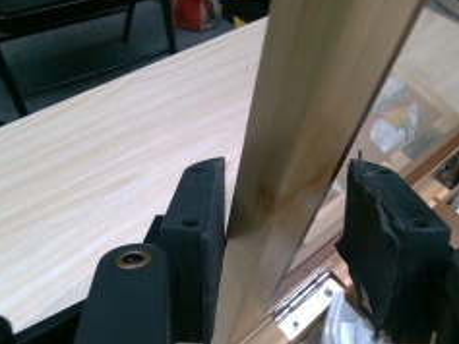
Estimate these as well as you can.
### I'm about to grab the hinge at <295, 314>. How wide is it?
14 mm

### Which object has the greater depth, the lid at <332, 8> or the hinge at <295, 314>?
The hinge

